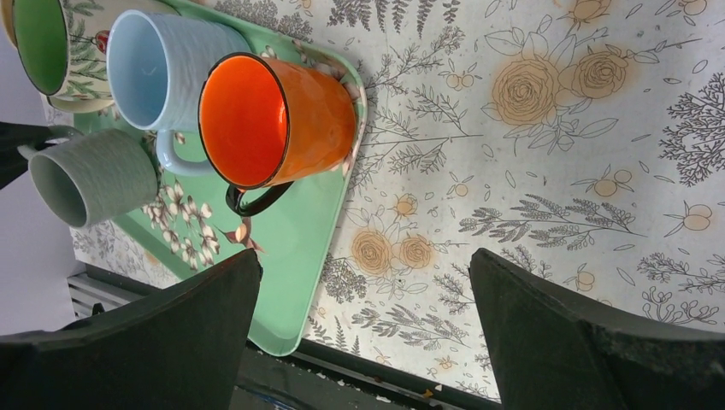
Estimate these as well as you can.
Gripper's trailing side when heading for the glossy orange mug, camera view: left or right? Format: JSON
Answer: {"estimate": "right"}
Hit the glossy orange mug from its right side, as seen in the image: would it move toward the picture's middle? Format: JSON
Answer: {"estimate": "no"}
